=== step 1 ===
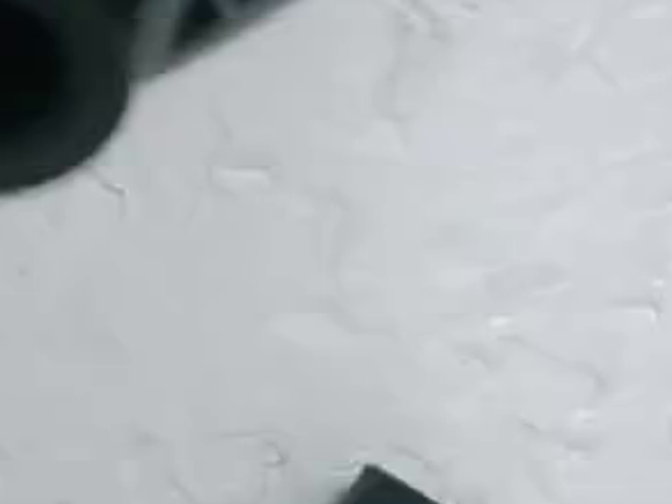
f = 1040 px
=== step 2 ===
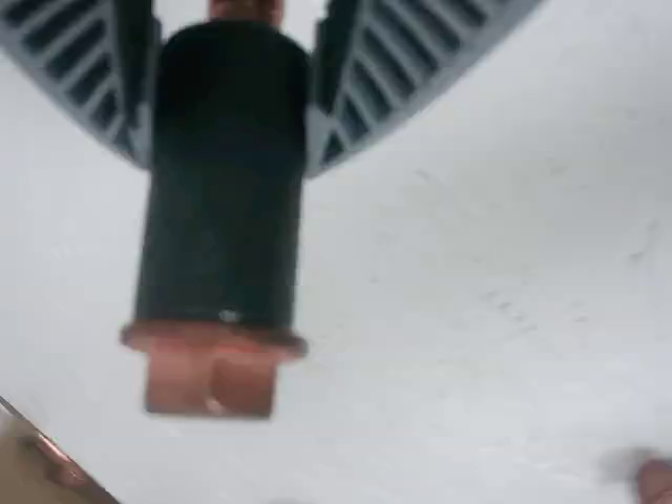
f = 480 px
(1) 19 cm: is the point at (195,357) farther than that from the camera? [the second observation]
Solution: Nope.
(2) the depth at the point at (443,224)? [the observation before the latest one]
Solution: 23.8 cm.
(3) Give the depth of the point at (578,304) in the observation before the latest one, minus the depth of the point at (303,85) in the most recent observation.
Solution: 12.3 cm.
